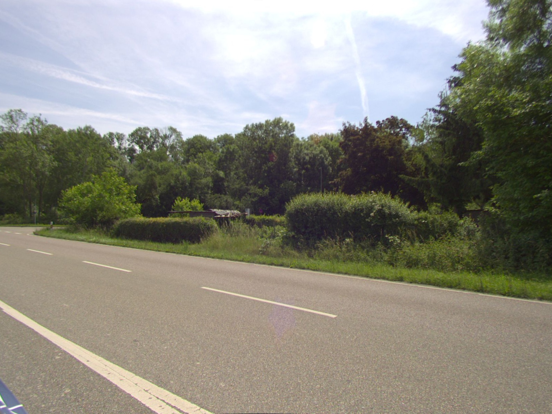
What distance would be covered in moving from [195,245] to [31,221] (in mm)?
40733

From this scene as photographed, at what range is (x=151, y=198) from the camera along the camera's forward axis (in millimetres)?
63227

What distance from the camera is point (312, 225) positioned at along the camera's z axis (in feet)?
44.0

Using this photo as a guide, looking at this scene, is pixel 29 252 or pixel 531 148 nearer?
pixel 531 148

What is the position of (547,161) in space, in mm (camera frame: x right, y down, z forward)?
(6835, -1103, 9004)

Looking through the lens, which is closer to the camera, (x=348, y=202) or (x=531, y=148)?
(x=531, y=148)

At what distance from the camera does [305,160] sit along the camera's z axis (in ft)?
188

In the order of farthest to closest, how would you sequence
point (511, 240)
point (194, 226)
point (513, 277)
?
1. point (194, 226)
2. point (511, 240)
3. point (513, 277)

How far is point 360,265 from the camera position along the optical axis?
10018mm

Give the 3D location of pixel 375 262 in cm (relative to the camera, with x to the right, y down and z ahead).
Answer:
(290, 158, 1020)

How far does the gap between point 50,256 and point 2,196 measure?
63788mm

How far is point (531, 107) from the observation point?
9.11m

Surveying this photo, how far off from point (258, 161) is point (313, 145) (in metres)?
9.96

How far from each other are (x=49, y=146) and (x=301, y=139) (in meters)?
43.2

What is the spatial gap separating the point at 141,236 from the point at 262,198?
3525cm

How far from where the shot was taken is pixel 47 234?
24.6 metres

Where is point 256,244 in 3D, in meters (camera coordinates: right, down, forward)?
(-0.80, 1.53, 14.43)

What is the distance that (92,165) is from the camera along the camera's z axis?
5157cm

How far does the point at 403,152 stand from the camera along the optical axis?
114 feet

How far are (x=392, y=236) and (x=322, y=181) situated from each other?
157ft

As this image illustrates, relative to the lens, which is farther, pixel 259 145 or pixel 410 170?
pixel 259 145

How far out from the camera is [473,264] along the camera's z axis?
905cm

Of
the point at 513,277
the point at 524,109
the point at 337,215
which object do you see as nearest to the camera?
the point at 513,277
